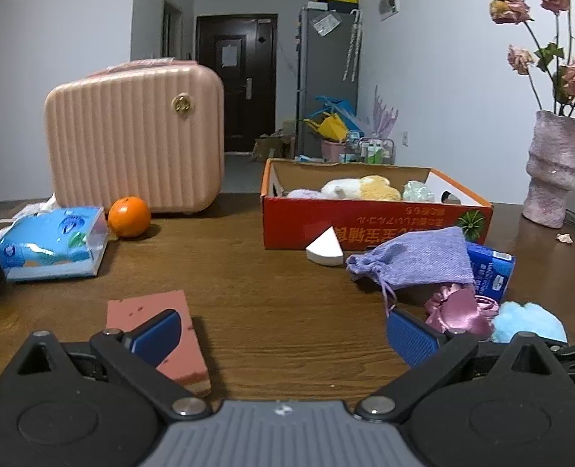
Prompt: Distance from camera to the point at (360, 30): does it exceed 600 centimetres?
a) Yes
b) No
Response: b

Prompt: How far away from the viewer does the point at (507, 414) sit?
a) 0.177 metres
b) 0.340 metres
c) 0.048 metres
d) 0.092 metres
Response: c

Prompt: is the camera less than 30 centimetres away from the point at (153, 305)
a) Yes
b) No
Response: a

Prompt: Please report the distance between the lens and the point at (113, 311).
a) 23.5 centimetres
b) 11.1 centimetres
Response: a

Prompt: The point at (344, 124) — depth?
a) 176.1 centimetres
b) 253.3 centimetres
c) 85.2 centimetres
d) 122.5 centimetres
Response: b

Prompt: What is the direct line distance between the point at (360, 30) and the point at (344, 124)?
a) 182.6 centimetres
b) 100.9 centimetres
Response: b

